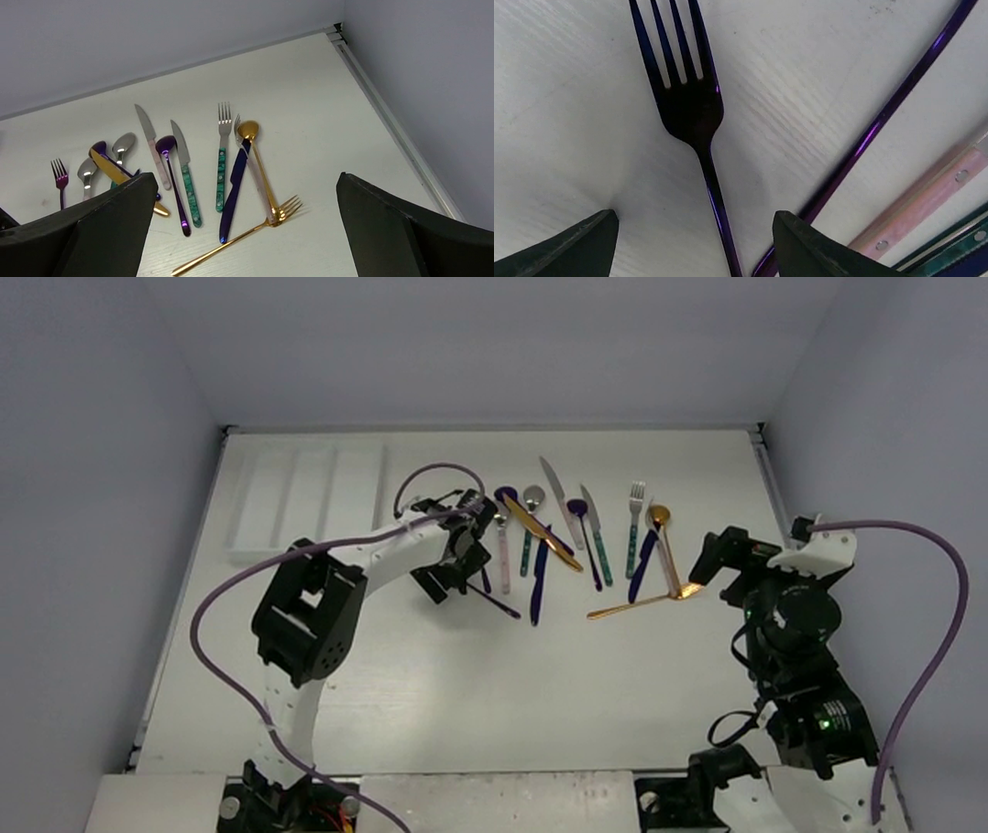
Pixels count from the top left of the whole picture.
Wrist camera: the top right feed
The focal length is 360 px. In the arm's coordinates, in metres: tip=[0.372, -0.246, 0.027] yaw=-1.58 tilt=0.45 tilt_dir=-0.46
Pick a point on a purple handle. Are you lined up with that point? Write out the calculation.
Purple handle: at (885, 117)
Where the gripper would land: (692, 210)
Error right in the picture ≈ 0.080 m
Error up in the picture ≈ 0.039 m
Picture right, in the arm's axes = (cos(yaw), sin(yaw)) = (cos(-1.58), sin(-1.58)) = (-0.009, -1.000)
Picture up, in the arm's axes = (-sin(yaw), cos(yaw)) = (1.000, -0.009)
Move = error right × picture right + error up × picture up = 0.080 × (-0.009, -1.000) + 0.039 × (1.000, -0.009) = (0.038, -0.080) m
Goal = tip + move = (0.372, -0.246) + (0.038, -0.080) = (0.410, -0.326) m
Length of the move = √(0.038² + (-0.080)²) = 0.089 m
Lined up (within 0.02 m)? 0.089 ≥ 0.02, so no
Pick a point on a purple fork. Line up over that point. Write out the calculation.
Purple fork: at (693, 117)
Where the gripper would land: (692, 210)
Error right in the picture ≈ 0.002 m
Error up in the picture ≈ 0.042 m
Picture right, in the arm's axes = (cos(yaw), sin(yaw)) = (cos(-1.58), sin(-1.58)) = (-0.009, -1.000)
Picture up, in the arm's axes = (-sin(yaw), cos(yaw)) = (1.000, -0.009)
Move = error right × picture right + error up × picture up = 0.002 × (-0.009, -1.000) + 0.042 × (1.000, -0.009) = (0.042, -0.002) m
Goal = tip + move = (0.372, -0.246) + (0.042, -0.002) = (0.414, -0.248) m
Length of the move = √(0.042² + (-0.002)²) = 0.042 m
Lined up before the move (within 0.02 m)? 0.042 ≥ 0.02, so no
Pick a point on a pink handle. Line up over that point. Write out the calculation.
Pink handle: at (931, 198)
Where the gripper would land: (692, 210)
Error right in the picture ≈ 0.106 m
Error up in the picture ≈ 0.003 m
Picture right, in the arm's axes = (cos(yaw), sin(yaw)) = (cos(-1.58), sin(-1.58)) = (-0.009, -1.000)
Picture up, in the arm's axes = (-sin(yaw), cos(yaw)) = (1.000, -0.009)
Move = error right × picture right + error up × picture up = 0.106 × (-0.009, -1.000) + 0.003 × (1.000, -0.009) = (0.002, -0.106) m
Goal = tip + move = (0.372, -0.246) + (0.002, -0.106) = (0.374, -0.352) m
Length of the move = √(0.002² + (-0.106)²) = 0.106 m
Lined up before the move (within 0.02 m)? 0.106 ≥ 0.02, so no
